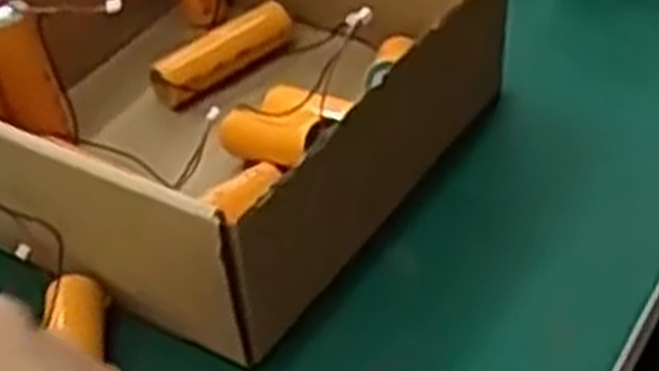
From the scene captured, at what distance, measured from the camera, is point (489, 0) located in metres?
0.47

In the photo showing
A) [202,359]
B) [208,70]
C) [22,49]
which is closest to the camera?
[202,359]

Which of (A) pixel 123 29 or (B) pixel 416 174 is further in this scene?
(A) pixel 123 29

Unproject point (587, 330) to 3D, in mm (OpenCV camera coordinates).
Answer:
(89, 50, 409)

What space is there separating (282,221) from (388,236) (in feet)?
0.24

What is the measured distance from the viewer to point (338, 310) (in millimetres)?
433

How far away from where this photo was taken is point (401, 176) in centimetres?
47.0

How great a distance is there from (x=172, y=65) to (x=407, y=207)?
0.422ft

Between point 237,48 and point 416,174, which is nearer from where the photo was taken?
point 416,174

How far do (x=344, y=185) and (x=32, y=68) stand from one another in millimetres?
152

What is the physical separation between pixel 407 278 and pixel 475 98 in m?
0.10

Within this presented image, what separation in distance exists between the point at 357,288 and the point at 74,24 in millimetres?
193

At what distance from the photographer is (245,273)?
389 millimetres

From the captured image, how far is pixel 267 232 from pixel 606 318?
124mm

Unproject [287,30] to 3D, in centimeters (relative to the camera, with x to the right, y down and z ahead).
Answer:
(-2.0, -7.3, 55.2)

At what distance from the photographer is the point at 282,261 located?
1.344 ft

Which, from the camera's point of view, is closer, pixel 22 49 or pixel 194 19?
pixel 22 49

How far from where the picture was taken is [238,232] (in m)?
0.38

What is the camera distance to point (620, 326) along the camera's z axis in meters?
0.41

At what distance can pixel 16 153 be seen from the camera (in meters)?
0.42

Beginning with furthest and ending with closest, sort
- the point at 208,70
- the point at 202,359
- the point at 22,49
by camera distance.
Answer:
the point at 208,70 → the point at 22,49 → the point at 202,359

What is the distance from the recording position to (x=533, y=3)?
60.3 cm

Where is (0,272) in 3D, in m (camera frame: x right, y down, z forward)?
(-0.132, 0.035, 0.466)
